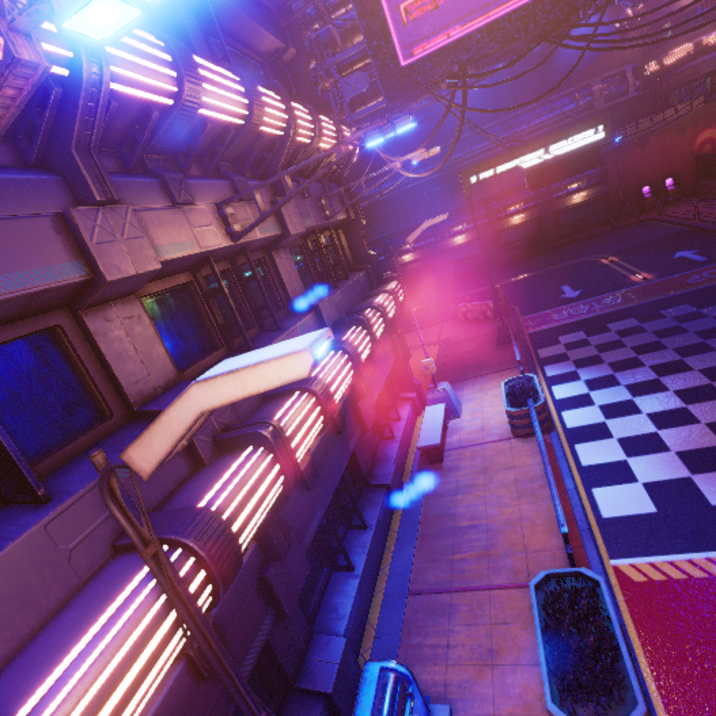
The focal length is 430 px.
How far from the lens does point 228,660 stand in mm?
3311

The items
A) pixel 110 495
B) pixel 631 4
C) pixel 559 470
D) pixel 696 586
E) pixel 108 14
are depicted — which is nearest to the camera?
pixel 108 14

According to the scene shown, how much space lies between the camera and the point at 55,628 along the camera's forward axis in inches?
121

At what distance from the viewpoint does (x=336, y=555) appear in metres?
8.55

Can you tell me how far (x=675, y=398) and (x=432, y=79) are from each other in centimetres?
1431

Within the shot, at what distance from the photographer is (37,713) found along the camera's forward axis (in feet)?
7.88

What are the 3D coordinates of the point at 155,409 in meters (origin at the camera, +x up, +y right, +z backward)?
(-0.60, -2.31, -4.91)

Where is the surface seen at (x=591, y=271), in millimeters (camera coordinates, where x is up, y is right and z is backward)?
(4982, 13600, -25751)

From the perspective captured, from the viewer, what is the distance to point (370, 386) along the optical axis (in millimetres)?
11477

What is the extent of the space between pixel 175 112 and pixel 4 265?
2.99m

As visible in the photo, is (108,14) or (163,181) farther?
(163,181)

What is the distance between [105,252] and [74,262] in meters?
0.33

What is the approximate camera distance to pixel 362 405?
400 inches

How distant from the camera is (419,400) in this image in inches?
613

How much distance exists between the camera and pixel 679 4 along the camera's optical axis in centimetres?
3268

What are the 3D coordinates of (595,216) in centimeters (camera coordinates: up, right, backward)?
(1186, 2014, -3774)

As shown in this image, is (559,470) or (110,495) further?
(559,470)

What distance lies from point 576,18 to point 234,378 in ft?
66.4

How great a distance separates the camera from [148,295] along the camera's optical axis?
5.96 m

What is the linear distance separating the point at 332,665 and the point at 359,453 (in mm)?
4898

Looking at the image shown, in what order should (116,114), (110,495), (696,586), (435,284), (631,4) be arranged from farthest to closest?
(435,284) → (631,4) → (696,586) → (116,114) → (110,495)

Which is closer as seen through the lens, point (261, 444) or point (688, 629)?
point (261, 444)

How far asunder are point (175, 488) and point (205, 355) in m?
2.55
